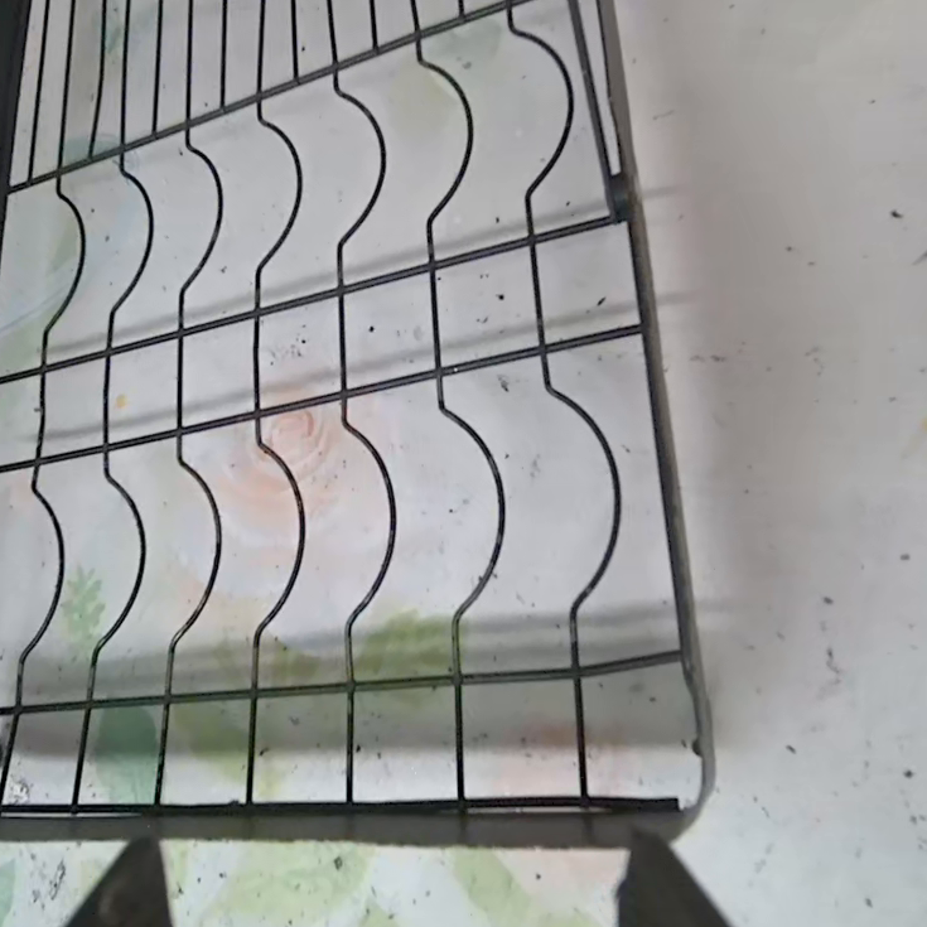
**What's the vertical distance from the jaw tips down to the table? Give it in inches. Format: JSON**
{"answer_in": 7.0}

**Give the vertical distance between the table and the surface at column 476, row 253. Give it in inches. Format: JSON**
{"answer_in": 0.7}

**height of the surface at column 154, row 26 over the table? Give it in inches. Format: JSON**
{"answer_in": 0.9}

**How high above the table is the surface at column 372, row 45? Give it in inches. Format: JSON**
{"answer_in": 0.9}

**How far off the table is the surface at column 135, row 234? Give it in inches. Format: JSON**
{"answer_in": 0.9}

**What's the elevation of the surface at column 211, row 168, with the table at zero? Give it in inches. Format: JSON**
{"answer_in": 1.1}

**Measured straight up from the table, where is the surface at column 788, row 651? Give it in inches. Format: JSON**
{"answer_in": 0.0}

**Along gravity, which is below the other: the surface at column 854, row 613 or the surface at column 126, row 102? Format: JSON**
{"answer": "surface at column 854, row 613"}

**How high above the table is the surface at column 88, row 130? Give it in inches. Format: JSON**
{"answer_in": 0.9}

